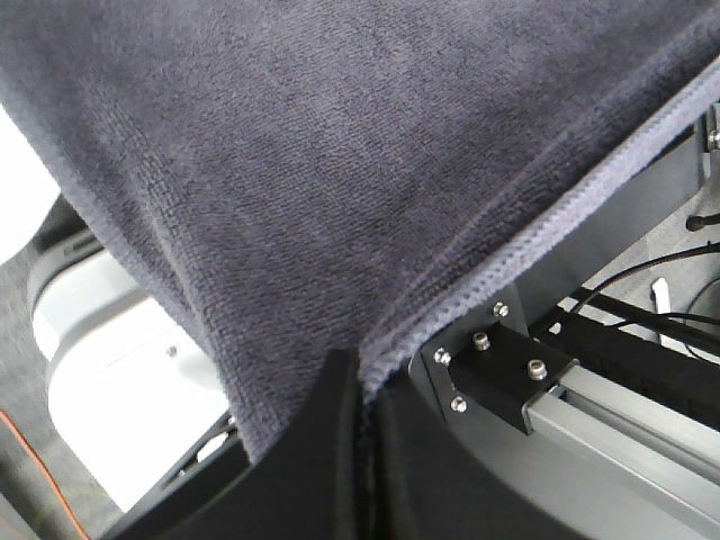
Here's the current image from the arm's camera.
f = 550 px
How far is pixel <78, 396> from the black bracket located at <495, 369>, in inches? Just about 13.0 in.
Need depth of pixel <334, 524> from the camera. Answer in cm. The depth is 6.1 cm.
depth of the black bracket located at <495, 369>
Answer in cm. Roughly 30.7 cm from the viewpoint.
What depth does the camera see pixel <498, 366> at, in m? Pixel <498, 366> sits about 0.307 m away.
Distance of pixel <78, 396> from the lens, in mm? Looks like 443 mm.
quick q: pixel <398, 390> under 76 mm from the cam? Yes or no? no
